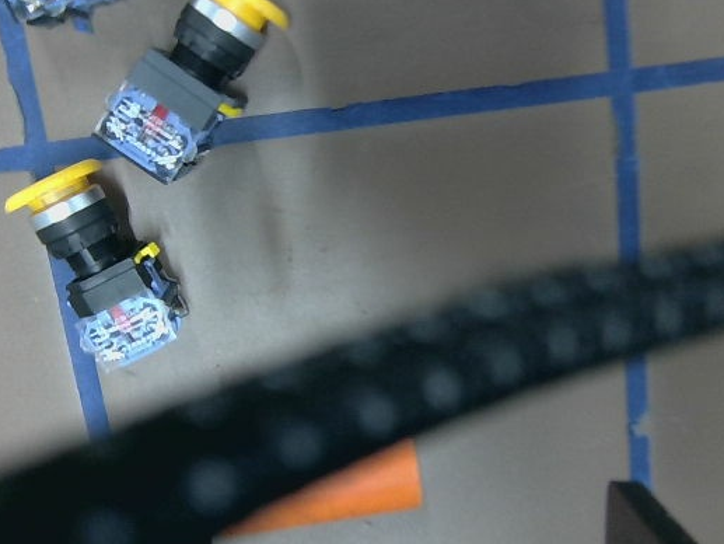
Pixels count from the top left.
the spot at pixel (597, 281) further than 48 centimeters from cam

No.

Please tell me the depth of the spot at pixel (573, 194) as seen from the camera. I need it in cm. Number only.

27.8

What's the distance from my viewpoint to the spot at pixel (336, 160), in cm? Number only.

27.0

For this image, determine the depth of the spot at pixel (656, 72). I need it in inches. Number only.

10.6

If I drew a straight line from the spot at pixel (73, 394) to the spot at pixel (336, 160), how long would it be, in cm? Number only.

15.4

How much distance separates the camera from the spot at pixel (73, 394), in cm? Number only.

28.3

